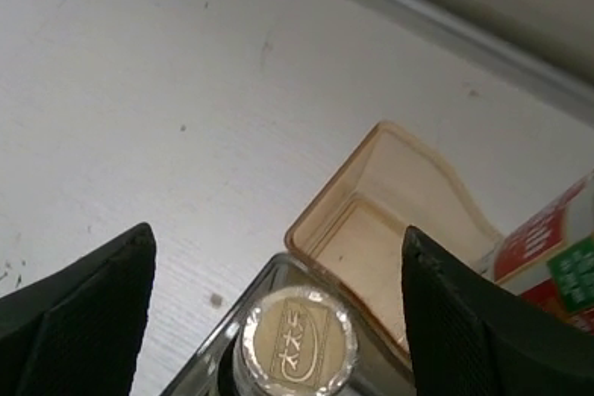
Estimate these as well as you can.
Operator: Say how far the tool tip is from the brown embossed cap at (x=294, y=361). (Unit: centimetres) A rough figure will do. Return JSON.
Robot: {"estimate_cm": 3}
